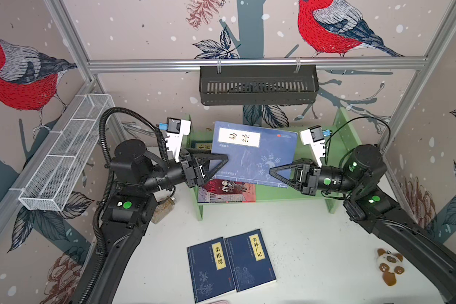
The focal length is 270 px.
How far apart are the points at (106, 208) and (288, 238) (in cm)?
62.6
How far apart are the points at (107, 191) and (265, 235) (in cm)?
58.6
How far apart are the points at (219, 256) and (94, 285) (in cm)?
50.6
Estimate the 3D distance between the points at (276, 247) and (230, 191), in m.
0.251
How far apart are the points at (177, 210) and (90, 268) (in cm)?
58.9
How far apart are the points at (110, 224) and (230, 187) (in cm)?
49.1
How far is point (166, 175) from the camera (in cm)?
55.6
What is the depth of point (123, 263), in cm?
46.6
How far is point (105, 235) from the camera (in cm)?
46.2
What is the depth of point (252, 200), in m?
0.892
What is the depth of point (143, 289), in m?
0.846
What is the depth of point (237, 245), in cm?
92.1
